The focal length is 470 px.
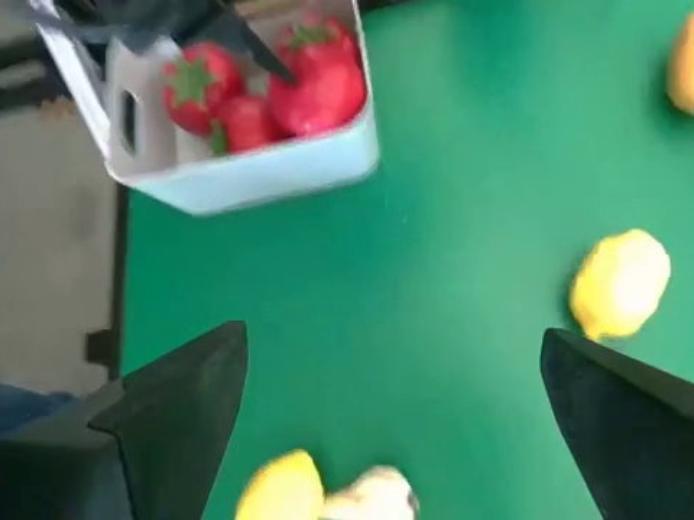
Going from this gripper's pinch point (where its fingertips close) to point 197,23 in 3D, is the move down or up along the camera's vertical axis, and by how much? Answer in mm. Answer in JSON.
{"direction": "up", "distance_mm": 134}

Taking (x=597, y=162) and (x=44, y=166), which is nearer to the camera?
(x=597, y=162)

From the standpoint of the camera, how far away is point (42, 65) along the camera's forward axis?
491 millimetres

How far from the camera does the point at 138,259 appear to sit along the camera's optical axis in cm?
40.6

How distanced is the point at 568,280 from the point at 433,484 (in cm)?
16.3

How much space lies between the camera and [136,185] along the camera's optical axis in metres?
0.329

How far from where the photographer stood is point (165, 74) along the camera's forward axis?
1.287 feet

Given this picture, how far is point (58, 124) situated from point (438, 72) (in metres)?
1.695

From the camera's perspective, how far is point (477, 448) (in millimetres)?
300

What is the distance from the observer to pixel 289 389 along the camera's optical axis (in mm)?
342

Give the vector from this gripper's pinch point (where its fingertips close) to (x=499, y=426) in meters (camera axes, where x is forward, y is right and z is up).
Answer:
(0.192, 0.086, -0.089)

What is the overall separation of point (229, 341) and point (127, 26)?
187 millimetres

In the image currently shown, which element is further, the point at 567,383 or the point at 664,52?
the point at 664,52

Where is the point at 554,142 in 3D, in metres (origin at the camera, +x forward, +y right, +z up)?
(0.344, 0.153, 0.087)

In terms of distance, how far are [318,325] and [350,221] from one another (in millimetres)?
84

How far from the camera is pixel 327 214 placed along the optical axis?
373mm

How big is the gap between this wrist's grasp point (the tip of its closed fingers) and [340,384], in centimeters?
23.6

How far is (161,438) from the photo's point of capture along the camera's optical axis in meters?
0.068

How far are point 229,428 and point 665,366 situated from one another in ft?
0.970

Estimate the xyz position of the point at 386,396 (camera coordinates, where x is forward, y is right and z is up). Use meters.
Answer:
(0.323, 0.028, -0.094)

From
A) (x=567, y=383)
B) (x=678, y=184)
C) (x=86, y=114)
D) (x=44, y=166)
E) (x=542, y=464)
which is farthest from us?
(x=44, y=166)

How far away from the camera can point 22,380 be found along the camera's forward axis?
1388mm

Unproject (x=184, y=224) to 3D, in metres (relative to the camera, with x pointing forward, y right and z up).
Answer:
(0.404, -0.139, 0.030)

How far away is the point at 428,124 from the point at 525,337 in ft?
0.588

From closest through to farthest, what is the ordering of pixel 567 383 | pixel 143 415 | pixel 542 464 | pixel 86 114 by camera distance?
pixel 143 415, pixel 567 383, pixel 542 464, pixel 86 114

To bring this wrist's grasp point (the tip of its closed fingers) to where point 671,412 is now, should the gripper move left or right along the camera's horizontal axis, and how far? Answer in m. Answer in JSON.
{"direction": "right", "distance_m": 0.035}

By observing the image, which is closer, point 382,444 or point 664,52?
point 382,444
